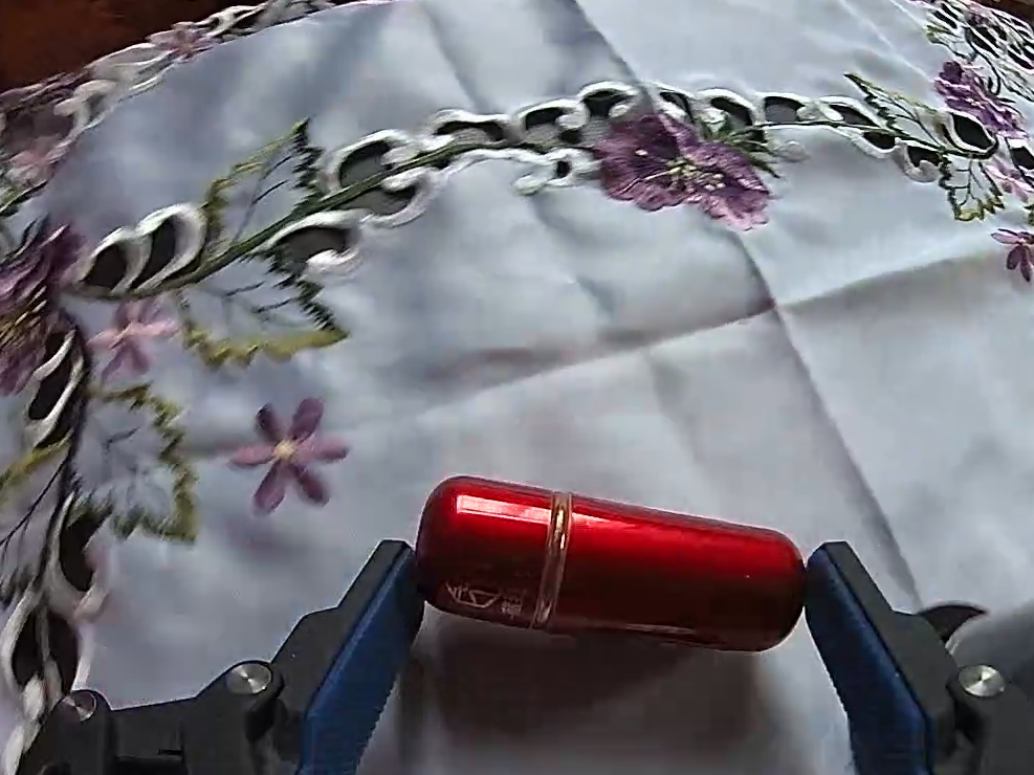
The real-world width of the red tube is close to 0.023 metres.
